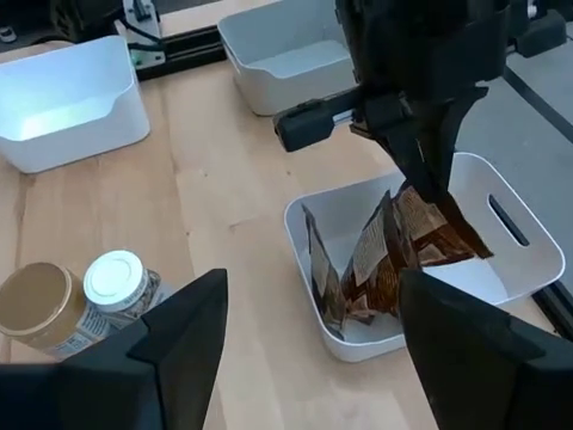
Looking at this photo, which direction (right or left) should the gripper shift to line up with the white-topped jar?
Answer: left
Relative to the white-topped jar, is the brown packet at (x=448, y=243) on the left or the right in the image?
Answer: right
